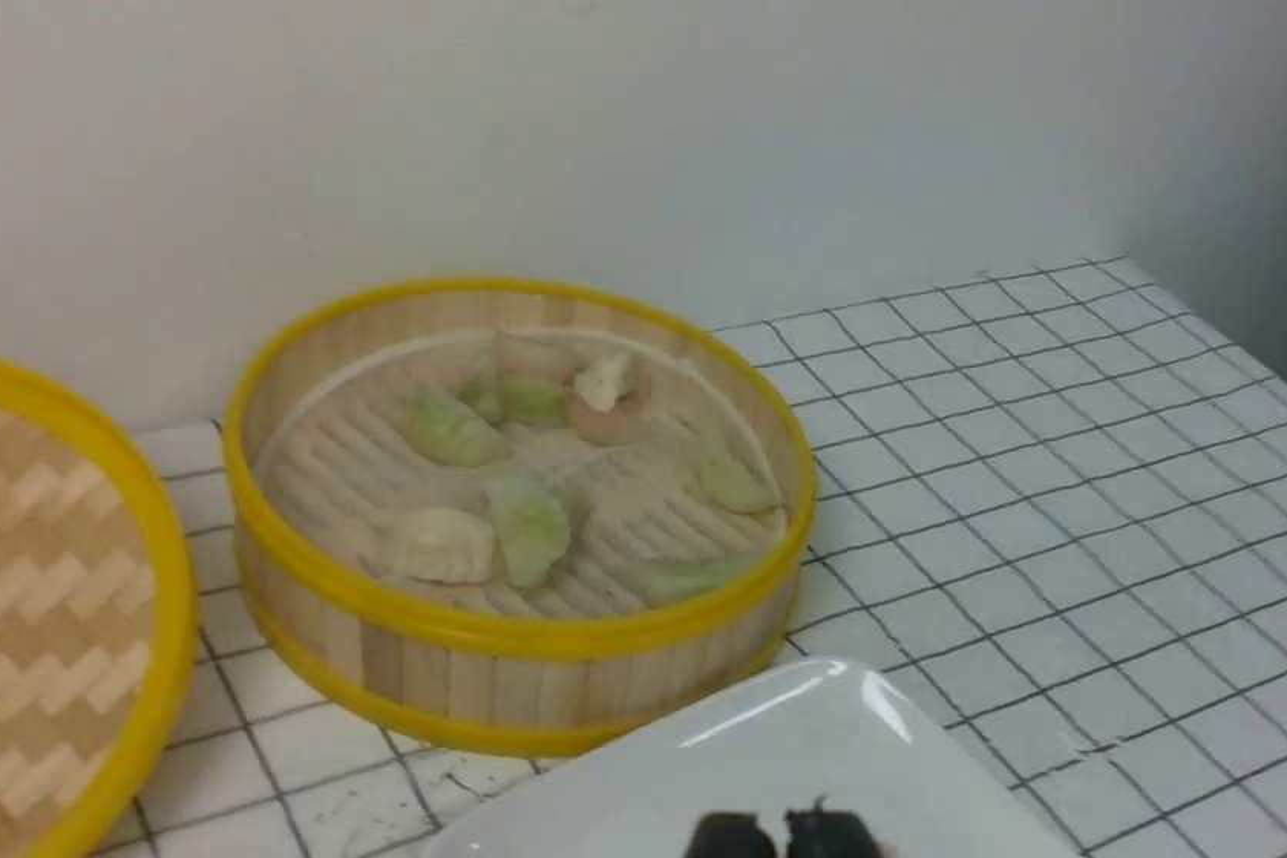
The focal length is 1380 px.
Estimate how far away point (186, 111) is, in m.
0.58
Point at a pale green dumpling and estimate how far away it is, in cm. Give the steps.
Position in the image: (452, 438)
Edges: (410, 410), (494, 460)
Apparent size = √((494 - 410)² + (460 - 410)²) = 98 px
True size ≈ 4.5 cm
Depth = focal length × true size / apparent size = 1380 × 4.5 / 98 = 63.4 cm
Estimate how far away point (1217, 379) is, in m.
0.94
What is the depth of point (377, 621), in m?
0.52
